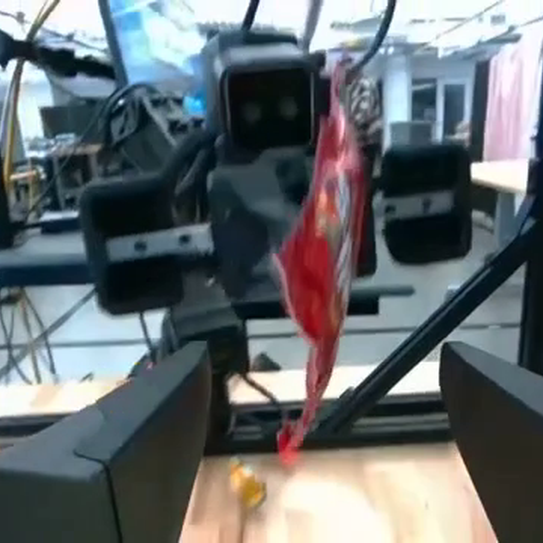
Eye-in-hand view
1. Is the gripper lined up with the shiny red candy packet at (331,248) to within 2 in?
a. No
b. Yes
b
